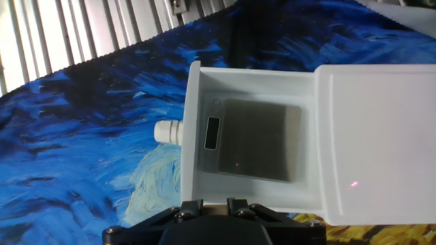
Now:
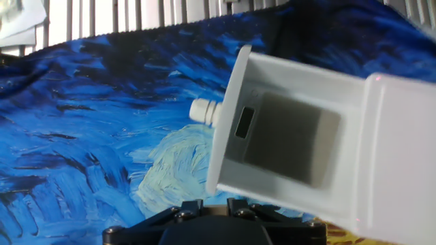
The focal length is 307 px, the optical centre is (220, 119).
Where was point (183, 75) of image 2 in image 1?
[147, 94]
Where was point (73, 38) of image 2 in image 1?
[30, 80]
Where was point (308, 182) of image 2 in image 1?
[284, 179]
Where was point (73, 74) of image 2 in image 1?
[38, 116]
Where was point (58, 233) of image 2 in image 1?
out of view
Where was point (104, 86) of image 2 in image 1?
[71, 121]
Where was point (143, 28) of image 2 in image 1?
[98, 55]
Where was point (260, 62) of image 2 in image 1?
[213, 73]
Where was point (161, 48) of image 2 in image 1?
[121, 72]
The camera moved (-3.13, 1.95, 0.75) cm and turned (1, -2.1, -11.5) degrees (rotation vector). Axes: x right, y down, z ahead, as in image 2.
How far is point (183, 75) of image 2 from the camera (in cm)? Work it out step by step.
Same point in image 1: (147, 94)
Lens distortion: small
Without the rotation = (147, 94) rotated by (-1, 2.1, 11.5) degrees = (165, 87)
Shift in x = 165 − 183 = -18 px
Pixels from centre = 165 − 220 = -55 px
Depth = (focal length × move right − pixels from centre × move ahead) / shift = (307 × (-3.13) − (-55) × 0.75) / (-18) = (-960.91 − (-41.25)) / (-18) = -919.66 / (-18) = 51.1 cm
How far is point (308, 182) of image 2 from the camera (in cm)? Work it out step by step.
Same point in image 1: (284, 179)
Lens distortion: small
Without the rotation = (284, 179) rotated by (-1, 2.1, 11.5) degrees = (282, 198)
Shift in x = 282 − 308 = -26 px
Pixels from centre = 282 − 220 = 62 px
Depth = (focal length × move right − pixels from centre × move ahead) / shift = (307 × (-3.13) − 62 × 0.75) / (-26) = (-960.91 − 46.5) / (-26) = -1007.41 / (-26) = 38.7 cm
